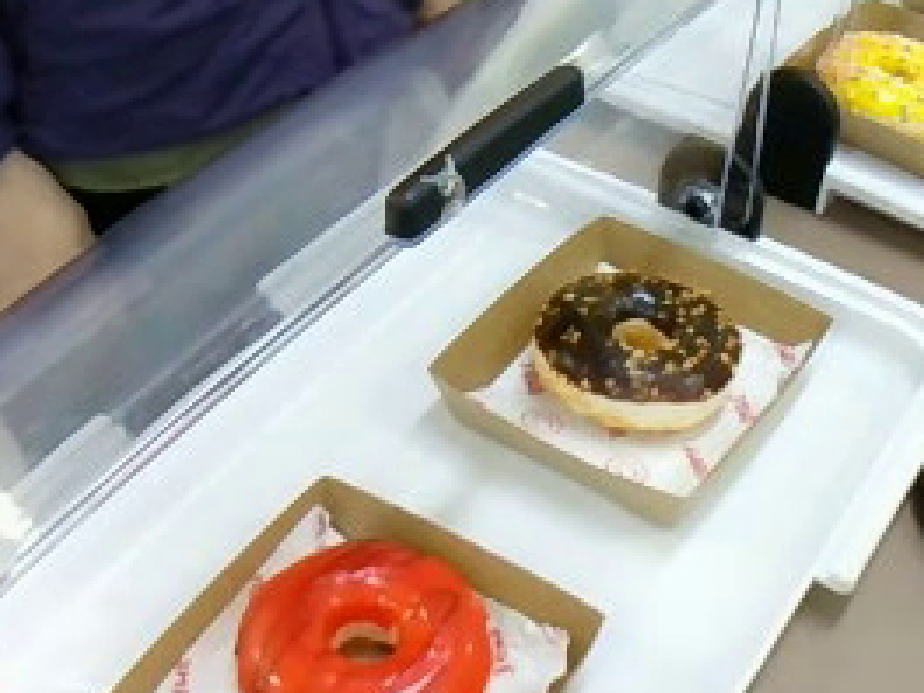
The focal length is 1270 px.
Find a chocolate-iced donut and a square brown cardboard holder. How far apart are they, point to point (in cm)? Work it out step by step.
Chocolate-iced donut: at (638, 351), depth ≈ 56.1 cm
Square brown cardboard holder: at (477, 358), depth ≈ 56.0 cm
Gap in the image plane ≈ 7.2 cm
Depth gap = 56.1 - 56.0 = 0.1 cm
Distance = sqrt(gap in the image plane^2 + depth gap^2) = sqrt(7.2^2 + 0.1^2) = 7.2 cm
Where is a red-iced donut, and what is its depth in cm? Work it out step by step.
Location: (358, 649)
Edge pixels: (239, 659), (491, 659)
Span in pixels = 491 - 239 = 252 px
True span ≈ 9.0 cm
Distance from the camera = focal length * true span / span in pixels = 1270 * 9.0 / 252 = 45.4 cm
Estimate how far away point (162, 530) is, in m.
0.496
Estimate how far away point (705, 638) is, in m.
0.489
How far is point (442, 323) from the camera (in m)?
0.595
